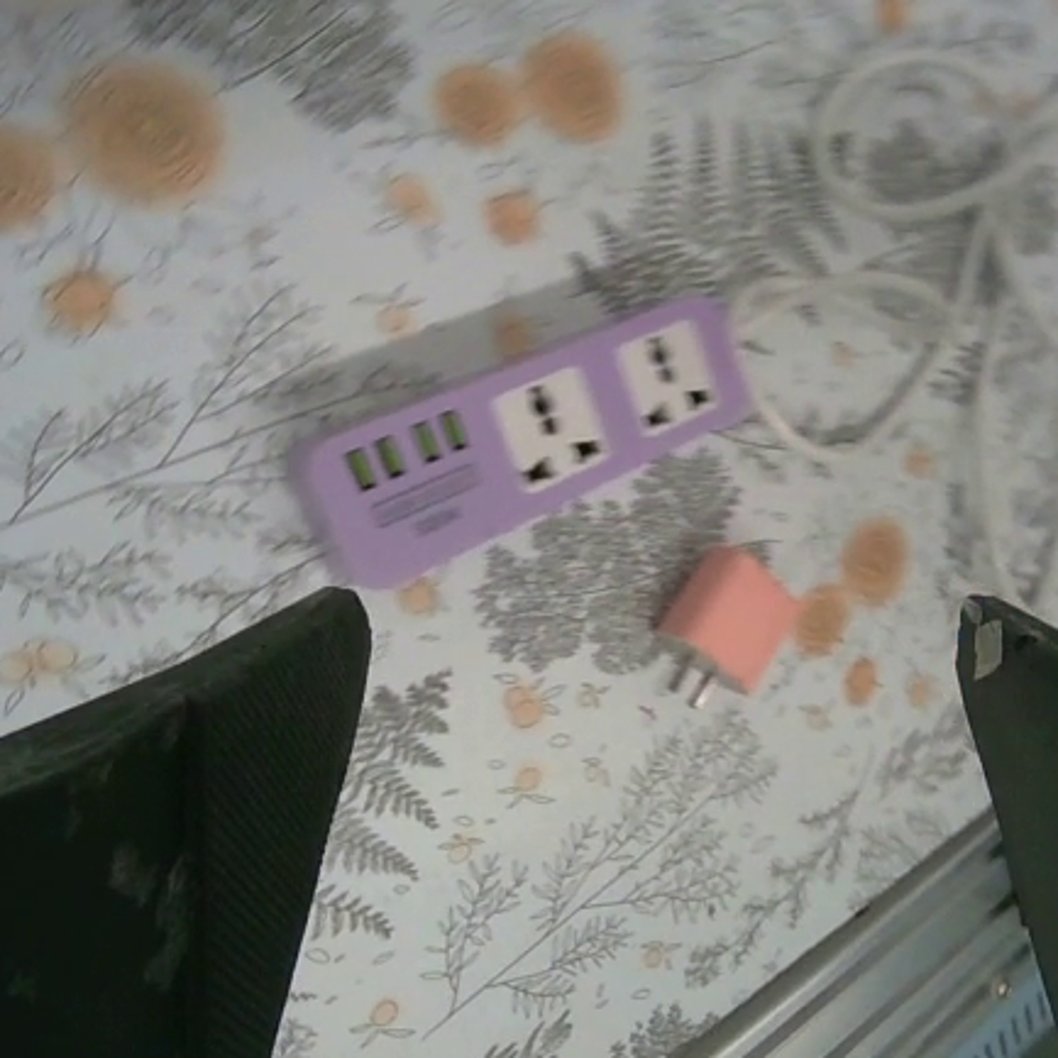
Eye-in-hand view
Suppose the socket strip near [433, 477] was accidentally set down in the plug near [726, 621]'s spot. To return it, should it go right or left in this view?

Left

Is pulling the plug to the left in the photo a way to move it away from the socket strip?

No

